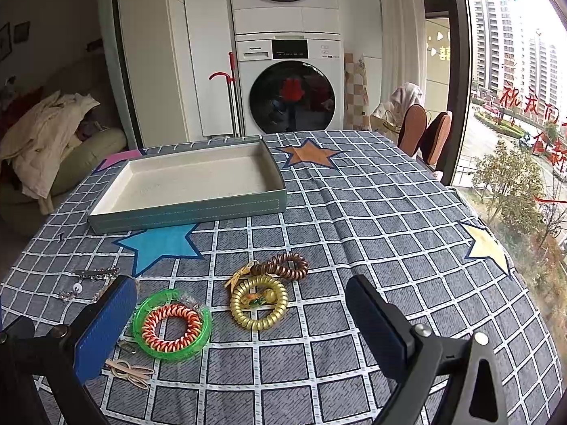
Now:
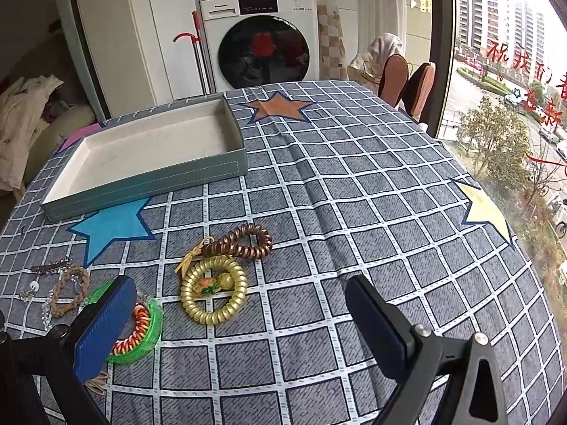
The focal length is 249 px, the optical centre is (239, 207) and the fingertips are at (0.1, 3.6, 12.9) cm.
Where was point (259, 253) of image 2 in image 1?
[297, 275]
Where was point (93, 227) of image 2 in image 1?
[141, 243]
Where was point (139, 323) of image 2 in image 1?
[190, 326]
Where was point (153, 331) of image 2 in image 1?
[204, 334]
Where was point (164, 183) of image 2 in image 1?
[211, 212]
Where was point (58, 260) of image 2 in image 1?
[104, 268]
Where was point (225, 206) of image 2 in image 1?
[266, 237]
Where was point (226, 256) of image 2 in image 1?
[271, 276]
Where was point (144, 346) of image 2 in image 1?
[194, 346]
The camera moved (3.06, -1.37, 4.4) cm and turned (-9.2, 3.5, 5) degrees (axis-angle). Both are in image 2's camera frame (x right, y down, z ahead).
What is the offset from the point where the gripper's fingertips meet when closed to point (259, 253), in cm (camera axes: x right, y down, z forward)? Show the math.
Same point in image 1: (297, 275)
Lens distortion: too large to triangulate
Depth: about 20.5 cm
Right of the camera = (x - centre x) * depth / focal length = (259 - 239) * 20.5 / 249 = 1.6 cm
Down from the camera = (y - centre y) * depth / focal length = (253 - 207) * 20.5 / 249 = 3.8 cm
Offset = (right, down, depth) - fingertips = (1.6, 3.8, 20.5) - (0.1, 3.6, 12.9) = (1.5, 0.2, 7.6) cm
If I closed now, would that point be between the fingertips? no
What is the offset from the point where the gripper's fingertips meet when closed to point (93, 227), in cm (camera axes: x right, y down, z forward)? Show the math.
Same point in image 1: (141, 243)
Lens distortion: too large to triangulate
Depth: about 26.4 cm
Right of the camera: about -17.9 cm
Down from the camera: about 2.5 cm
Offset = (right, down, depth) - fingertips = (-17.9, 2.5, 26.4) - (0.1, 3.6, 12.9) = (-18.0, -1.1, 13.5) cm
If I closed now, would that point be between the fingertips? no
